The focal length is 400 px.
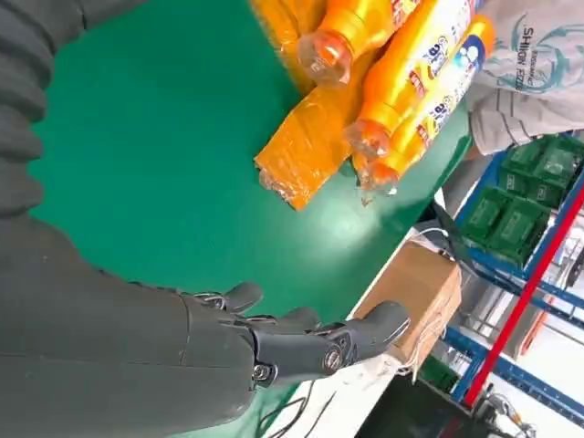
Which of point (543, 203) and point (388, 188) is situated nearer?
point (388, 188)

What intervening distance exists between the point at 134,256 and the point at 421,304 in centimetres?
57.1

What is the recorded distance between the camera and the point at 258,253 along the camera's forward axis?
1.705ft

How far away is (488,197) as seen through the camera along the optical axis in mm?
2453

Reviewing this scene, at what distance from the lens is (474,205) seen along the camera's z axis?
2476mm

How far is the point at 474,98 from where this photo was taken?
0.787m

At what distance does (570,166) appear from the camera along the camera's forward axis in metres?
2.350

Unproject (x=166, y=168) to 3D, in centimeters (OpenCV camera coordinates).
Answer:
(-11.5, -4.7, 37.0)

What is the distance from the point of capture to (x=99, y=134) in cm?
31.5

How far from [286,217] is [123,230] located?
0.218 m

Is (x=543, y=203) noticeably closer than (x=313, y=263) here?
No

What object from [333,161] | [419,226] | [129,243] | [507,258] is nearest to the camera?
[129,243]

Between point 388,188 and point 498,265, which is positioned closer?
point 388,188

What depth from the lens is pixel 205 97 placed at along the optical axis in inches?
14.51

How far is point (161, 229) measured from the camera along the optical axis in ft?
1.288

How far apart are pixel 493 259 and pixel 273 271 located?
217.9 cm

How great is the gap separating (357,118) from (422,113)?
0.093 meters

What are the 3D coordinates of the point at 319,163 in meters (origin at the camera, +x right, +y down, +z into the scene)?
(0.037, -0.071, 0.510)

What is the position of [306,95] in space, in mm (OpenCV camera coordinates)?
(17, -142, 455)

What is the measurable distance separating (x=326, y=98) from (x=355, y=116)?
0.067 metres

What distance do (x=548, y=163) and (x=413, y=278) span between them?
2.159 m

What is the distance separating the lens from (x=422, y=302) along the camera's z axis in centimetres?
76.6

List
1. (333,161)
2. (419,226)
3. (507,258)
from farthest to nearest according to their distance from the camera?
1. (507,258)
2. (419,226)
3. (333,161)
